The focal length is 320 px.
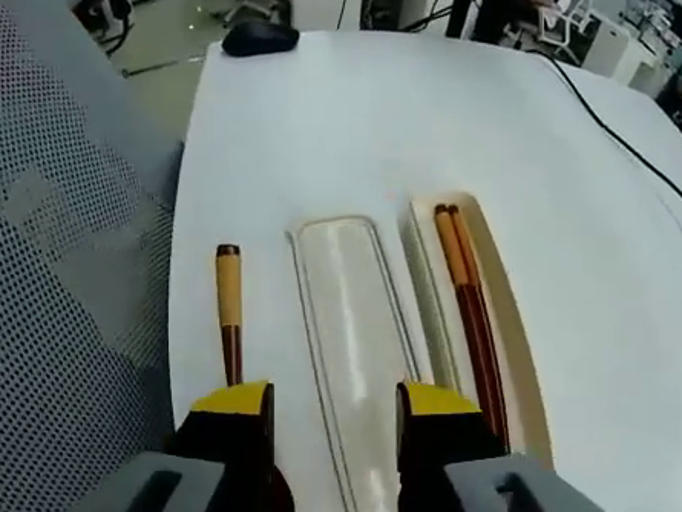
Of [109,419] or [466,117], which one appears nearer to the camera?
[109,419]

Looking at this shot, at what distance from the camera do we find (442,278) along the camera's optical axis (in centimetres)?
20.3

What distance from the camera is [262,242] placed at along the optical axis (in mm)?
209

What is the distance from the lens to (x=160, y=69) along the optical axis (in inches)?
68.25

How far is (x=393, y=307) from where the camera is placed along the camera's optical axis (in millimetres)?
193

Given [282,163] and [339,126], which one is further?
[339,126]

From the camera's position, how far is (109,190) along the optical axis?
0.168m

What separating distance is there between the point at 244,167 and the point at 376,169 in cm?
10.5

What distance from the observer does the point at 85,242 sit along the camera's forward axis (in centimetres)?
14.2

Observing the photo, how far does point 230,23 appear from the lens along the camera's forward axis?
2115mm

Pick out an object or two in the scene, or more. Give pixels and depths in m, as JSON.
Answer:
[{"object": "translucent long tray", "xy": [350, 334], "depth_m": 0.182}, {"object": "beige cutlery case", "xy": [514, 342], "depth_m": 0.170}, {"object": "white table", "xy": [327, 128], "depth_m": 0.273}, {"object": "wooden spoon", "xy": [229, 318], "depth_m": 0.176}, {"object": "mouse", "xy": [261, 36], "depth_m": 0.328}]

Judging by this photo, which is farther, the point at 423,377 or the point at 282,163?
the point at 282,163

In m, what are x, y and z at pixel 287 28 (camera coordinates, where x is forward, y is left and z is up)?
(0.343, 0.067, 0.297)

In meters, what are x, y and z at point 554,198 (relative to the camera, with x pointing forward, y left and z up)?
(0.254, -0.201, 0.051)

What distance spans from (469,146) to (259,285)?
225 millimetres

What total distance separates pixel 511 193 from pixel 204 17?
3.321 meters

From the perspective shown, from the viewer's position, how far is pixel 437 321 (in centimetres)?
18.5

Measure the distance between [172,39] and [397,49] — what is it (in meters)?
2.719
